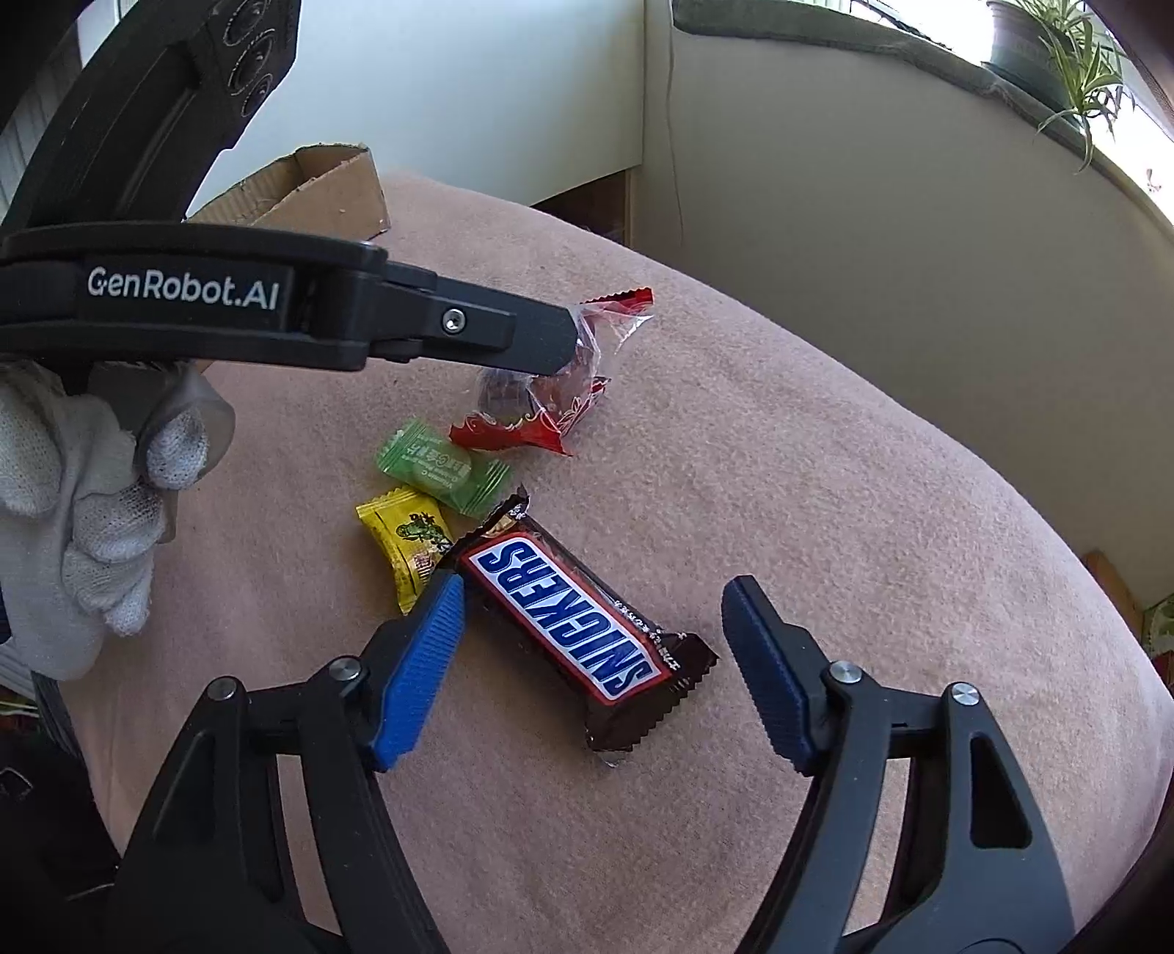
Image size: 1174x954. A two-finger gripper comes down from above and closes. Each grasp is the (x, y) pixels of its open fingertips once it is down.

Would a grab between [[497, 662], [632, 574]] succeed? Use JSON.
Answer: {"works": true}

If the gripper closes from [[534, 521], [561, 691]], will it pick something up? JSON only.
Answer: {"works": false, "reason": "too_narrow"}

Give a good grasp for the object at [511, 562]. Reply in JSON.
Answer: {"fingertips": [[499, 676], [628, 560]]}

